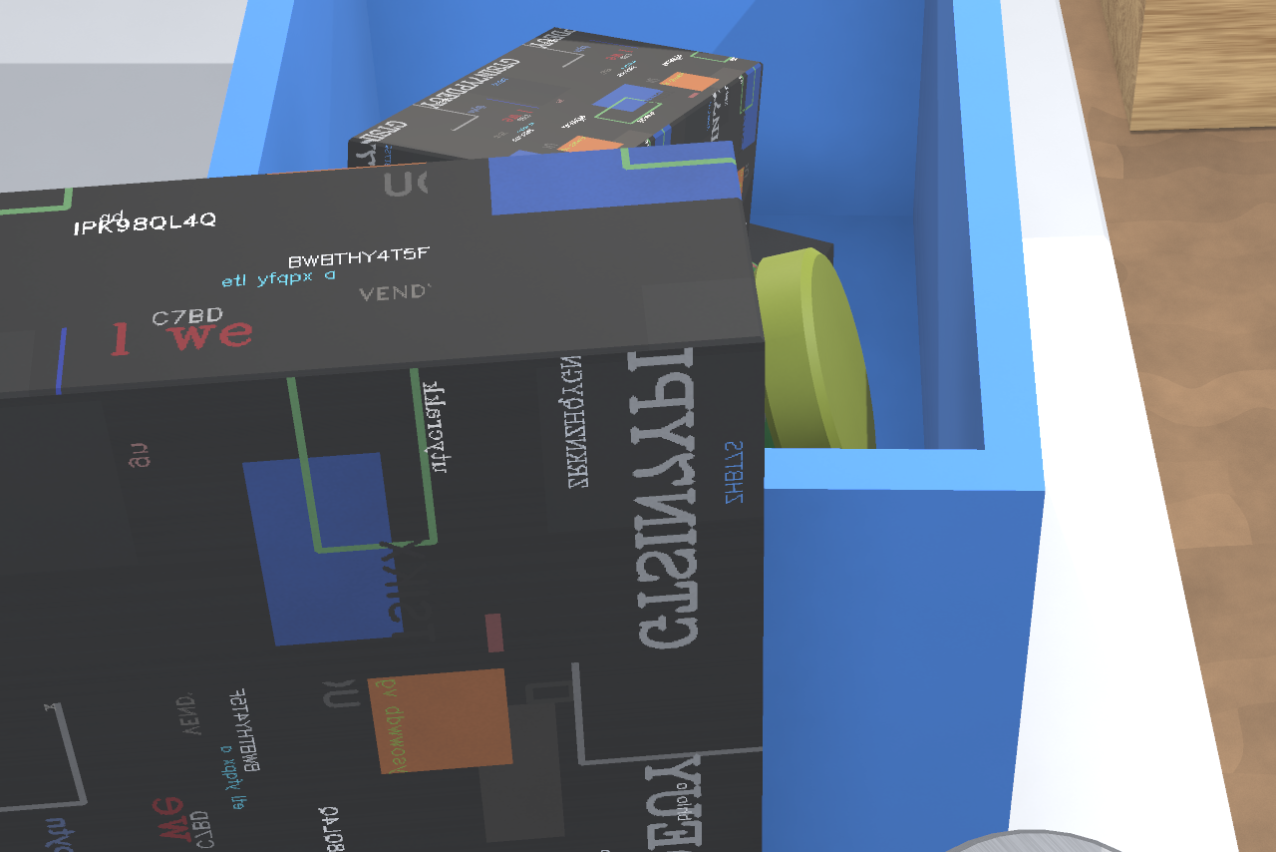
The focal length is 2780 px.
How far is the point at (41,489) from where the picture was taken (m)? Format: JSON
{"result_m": 0.495}
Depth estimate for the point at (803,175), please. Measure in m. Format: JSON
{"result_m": 0.916}
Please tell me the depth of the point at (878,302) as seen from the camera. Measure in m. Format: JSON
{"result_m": 0.897}
